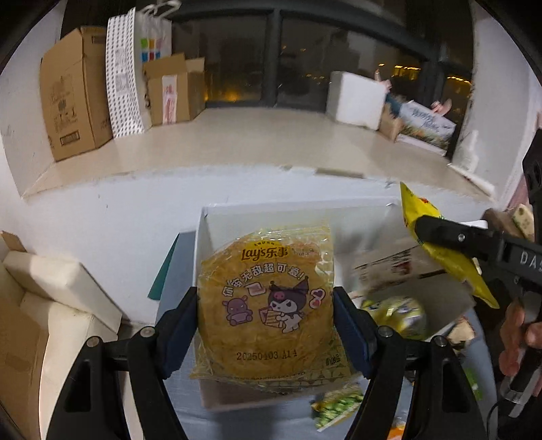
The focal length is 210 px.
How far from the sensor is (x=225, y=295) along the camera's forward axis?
3.98 inches

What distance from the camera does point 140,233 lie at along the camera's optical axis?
368mm

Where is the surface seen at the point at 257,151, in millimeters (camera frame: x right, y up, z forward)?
(-16, 144, 341)

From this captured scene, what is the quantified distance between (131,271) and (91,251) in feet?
0.429

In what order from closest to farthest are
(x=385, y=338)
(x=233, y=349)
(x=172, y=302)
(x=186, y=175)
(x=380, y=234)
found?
(x=385, y=338) < (x=233, y=349) < (x=172, y=302) < (x=186, y=175) < (x=380, y=234)

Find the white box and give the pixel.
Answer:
[207, 237]

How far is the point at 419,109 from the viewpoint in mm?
452

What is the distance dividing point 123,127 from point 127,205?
314 mm

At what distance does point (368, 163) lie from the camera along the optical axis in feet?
1.147

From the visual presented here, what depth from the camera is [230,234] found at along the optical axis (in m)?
0.268

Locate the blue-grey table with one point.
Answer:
(257, 420)

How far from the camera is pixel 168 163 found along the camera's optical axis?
30.3 cm

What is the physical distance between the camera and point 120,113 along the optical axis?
39.8 centimetres

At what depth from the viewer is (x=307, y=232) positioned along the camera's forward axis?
0.130 meters

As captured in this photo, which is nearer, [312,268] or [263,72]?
[312,268]

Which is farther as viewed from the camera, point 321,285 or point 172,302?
point 172,302

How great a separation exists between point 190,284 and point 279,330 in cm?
23.1

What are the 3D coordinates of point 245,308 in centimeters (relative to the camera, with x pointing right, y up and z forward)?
(-1.1, -3.6, 9.8)

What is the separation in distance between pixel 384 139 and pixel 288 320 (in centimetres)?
64.8
